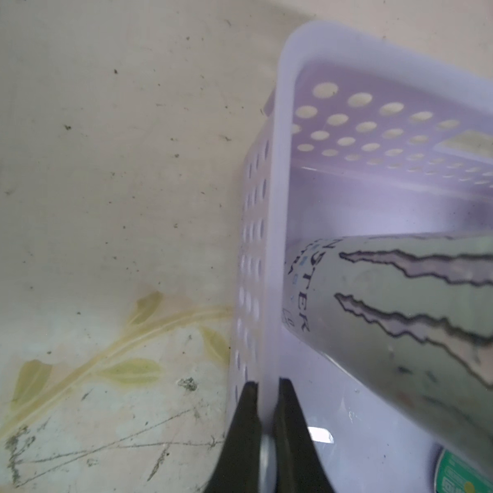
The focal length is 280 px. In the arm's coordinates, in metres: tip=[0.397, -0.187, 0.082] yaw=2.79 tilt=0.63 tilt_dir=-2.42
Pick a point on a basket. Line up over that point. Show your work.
Basket: pixel (395, 144)
Going straight down, the gripper lands at: (231, 348)
Offset right in the image ≈ 0.076 m
Offset up in the image ≈ 0.099 m
Image right, in the arm's axes = (cos(yaw), sin(yaw)) = (cos(2.79), sin(2.79)) = (-0.939, 0.344)
Image up, in the arm's axes = (-sin(yaw), cos(yaw)) = (-0.344, -0.939)
Move = offset right × image right + offset up × image up = 0.076 × (-0.939, 0.344) + 0.099 × (-0.344, -0.939) = (-0.105, -0.067) m
New position = tip + move = (0.397, -0.187) + (-0.105, -0.067) = (0.292, -0.254) m
Length of the move = √((-0.105)² + (-0.067)²) = 0.125 m
Lined up before the move (within 0.02 m)? 0.125 ≥ 0.02, so no
